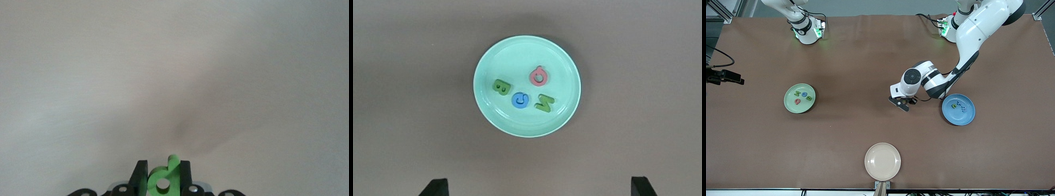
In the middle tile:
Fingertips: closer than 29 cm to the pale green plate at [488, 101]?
nope

